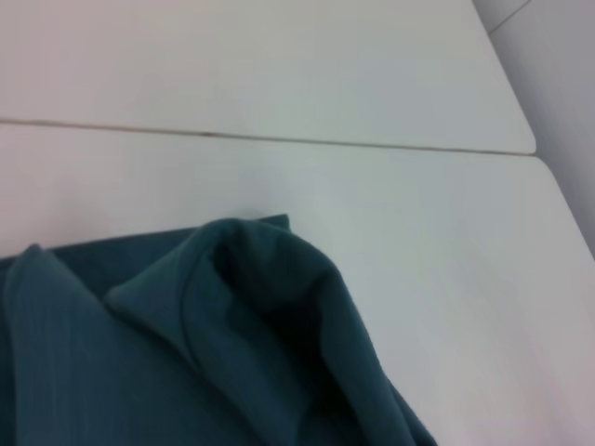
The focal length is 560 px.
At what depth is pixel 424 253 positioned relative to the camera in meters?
0.476

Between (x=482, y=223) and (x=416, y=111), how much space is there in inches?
5.04

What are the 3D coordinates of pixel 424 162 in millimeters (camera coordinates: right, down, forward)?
(125, -61, 534)

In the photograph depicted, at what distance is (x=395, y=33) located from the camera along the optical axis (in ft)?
1.978

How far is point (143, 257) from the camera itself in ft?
1.063

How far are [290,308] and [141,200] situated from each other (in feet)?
0.366

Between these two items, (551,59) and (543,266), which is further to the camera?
(551,59)

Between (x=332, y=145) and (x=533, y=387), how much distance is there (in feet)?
0.875

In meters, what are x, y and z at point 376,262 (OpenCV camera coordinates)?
(0.066, 0.028, 0.438)

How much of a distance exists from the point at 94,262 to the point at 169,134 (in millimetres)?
109

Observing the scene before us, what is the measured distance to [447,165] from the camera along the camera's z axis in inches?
21.86

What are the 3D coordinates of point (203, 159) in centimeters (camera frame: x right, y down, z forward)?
(-6.0, -4.6, 38.3)

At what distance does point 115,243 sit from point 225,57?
0.190 m

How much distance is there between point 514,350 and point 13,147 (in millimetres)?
415

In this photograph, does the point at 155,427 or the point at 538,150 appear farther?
the point at 538,150

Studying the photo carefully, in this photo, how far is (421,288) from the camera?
17.94 inches

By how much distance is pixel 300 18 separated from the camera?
1.691 feet

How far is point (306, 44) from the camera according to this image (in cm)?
50.4

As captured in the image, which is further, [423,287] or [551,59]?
[551,59]

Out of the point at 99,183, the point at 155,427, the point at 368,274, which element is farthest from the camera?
the point at 368,274

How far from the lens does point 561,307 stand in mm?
564

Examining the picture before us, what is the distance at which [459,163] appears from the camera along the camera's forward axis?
56.9 centimetres

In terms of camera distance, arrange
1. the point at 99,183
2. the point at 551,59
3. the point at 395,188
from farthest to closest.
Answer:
the point at 551,59 > the point at 395,188 > the point at 99,183
